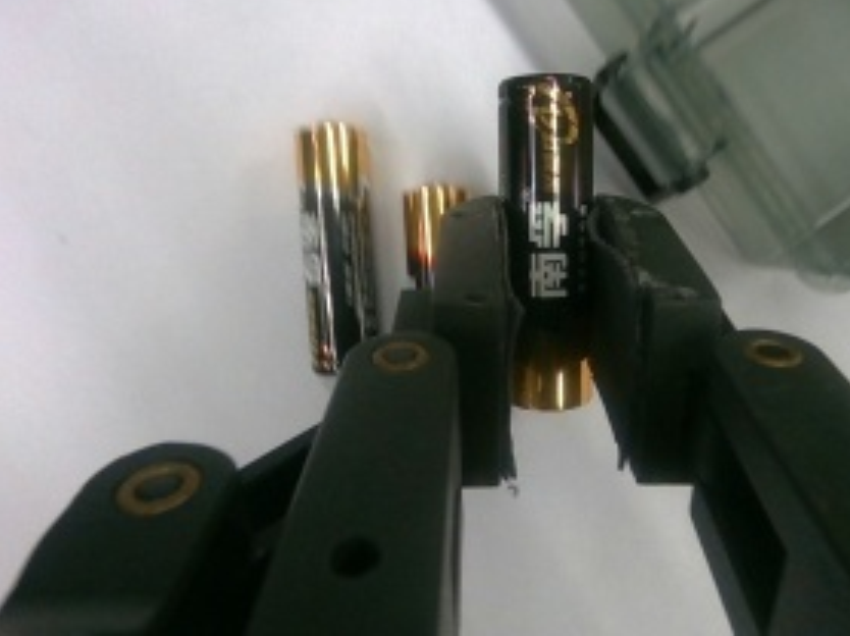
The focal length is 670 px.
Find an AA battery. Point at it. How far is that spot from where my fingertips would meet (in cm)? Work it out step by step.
Where the fingertips would meet: at (549, 307), depth ≈ 11.2 cm
AA battery: at (334, 166), depth ≈ 12.8 cm
Ahead = object depth - fingertip depth = 12.8 - 11.2 = 1.6 cm
Right of the fingertips ≈ -4.0 cm
Down from the fingertips ≈ -2.6 cm
Total distance = √(ahead² + right² + down²) = √(1.6² + (-4.0)² + (-2.6)²) = 5.0 cm
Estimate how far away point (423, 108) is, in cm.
14.0
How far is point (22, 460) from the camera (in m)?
0.140
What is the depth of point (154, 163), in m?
0.139
